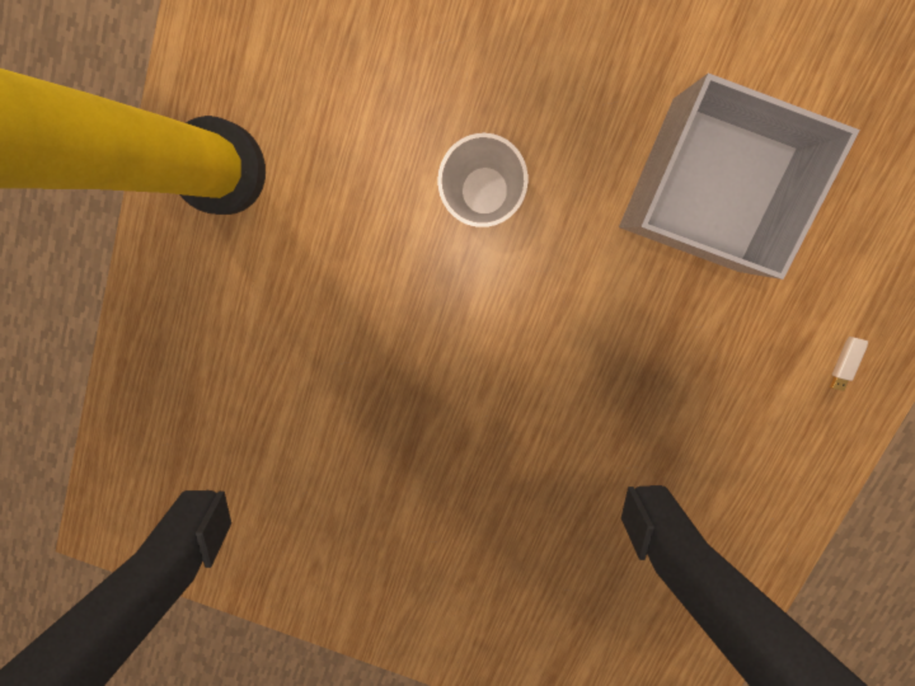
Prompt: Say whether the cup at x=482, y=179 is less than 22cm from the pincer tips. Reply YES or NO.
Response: NO

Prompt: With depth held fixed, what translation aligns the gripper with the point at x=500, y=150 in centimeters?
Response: right: 5.6, up: 5.5

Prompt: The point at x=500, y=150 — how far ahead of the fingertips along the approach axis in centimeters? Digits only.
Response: 33.0

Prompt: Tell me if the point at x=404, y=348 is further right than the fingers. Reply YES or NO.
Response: NO

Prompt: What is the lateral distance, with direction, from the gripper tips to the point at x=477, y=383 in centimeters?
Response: right: 4.4

